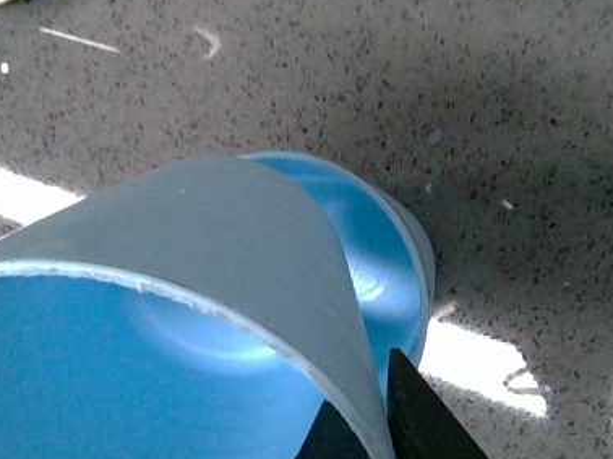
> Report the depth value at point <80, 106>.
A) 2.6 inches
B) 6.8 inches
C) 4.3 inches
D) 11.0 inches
D) 11.0 inches
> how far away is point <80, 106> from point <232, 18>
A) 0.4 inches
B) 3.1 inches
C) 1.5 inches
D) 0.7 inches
B) 3.1 inches
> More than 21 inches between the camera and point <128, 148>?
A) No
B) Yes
A) No
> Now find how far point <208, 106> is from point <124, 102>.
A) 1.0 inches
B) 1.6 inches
B) 1.6 inches
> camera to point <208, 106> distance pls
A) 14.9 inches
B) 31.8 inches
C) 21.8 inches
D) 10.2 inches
D) 10.2 inches
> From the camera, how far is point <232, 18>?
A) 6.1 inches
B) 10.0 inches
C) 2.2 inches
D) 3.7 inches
B) 10.0 inches
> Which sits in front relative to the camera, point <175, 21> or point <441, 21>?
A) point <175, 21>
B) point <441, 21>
B) point <441, 21>
